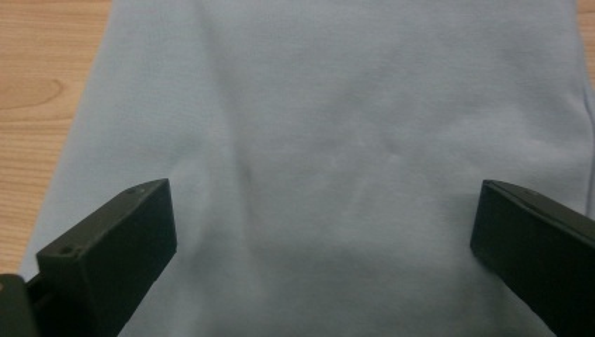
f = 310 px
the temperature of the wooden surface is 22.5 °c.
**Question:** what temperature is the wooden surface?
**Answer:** the wooden surface is at 22.5 °c.

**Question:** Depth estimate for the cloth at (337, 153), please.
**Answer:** 4.8 inches

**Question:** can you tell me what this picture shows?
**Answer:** a greyish-blue cloth lies on a wooden surface, with two dark gripper fingers poking in from the lower corners.

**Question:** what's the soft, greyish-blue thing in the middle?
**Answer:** it's a piece of cloth.

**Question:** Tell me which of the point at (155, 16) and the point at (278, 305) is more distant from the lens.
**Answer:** the point at (155, 16)

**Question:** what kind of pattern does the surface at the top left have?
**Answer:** it has a wood grain pattern with thin streaks.

